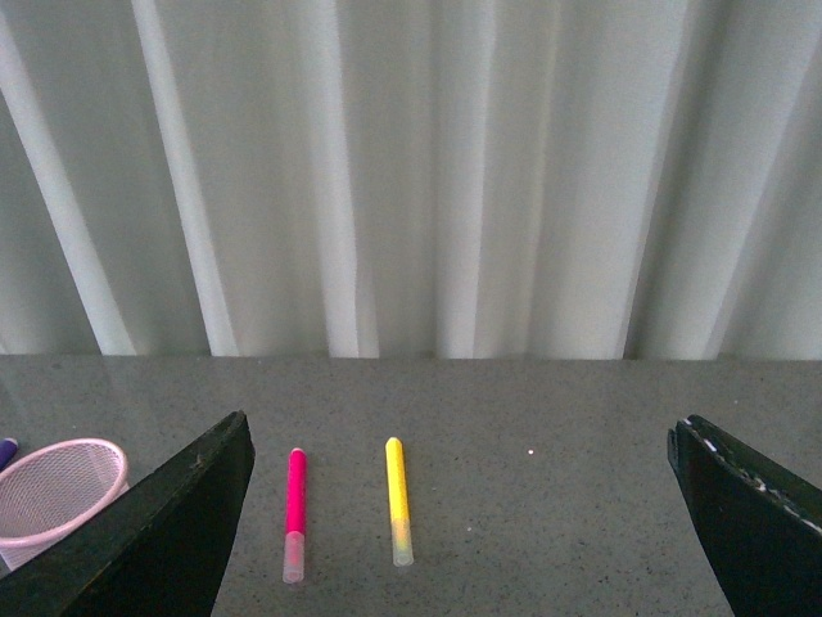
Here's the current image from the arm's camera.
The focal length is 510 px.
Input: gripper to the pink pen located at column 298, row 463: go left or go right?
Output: Left.
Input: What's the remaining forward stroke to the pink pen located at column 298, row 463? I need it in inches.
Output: 10.5 in.
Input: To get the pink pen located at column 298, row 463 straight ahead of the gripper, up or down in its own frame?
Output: Down.
